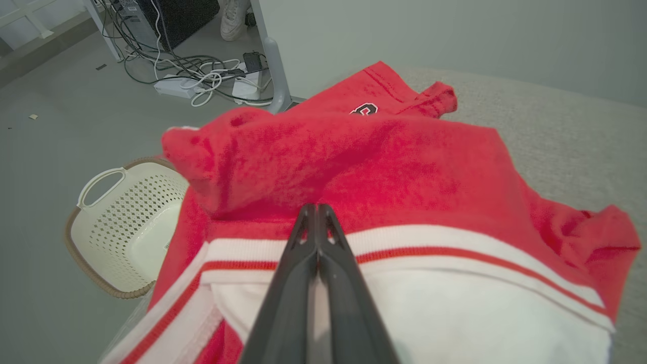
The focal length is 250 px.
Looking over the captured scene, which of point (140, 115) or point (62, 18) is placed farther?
point (62, 18)

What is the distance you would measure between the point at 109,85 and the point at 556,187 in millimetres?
1347

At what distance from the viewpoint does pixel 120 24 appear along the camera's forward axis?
3.141 ft

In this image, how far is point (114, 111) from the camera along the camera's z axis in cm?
84.3

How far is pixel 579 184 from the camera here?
0.151m

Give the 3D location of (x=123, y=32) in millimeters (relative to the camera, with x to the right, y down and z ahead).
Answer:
(-837, -671, 978)

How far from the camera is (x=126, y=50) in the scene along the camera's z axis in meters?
1.063

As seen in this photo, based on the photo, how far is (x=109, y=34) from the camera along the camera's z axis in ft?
3.318

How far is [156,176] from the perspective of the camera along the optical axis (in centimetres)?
51.8

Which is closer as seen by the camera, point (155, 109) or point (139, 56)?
point (155, 109)

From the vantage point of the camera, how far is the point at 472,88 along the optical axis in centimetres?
23.1

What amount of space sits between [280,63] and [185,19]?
2.498 ft

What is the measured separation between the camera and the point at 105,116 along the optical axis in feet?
2.728

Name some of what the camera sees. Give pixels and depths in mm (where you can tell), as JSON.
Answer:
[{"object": "garment", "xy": [415, 172], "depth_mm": 117}, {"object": "power strip", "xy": [177, 87], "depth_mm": 877}, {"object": "grey post", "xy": [271, 55]}, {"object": "cream perforated basket", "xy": [116, 227]}]

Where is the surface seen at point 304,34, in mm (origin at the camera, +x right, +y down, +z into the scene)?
(-44, -363, 557)

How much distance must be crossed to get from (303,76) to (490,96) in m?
0.517

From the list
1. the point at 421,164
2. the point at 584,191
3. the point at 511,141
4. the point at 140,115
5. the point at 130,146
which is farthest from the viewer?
the point at 140,115
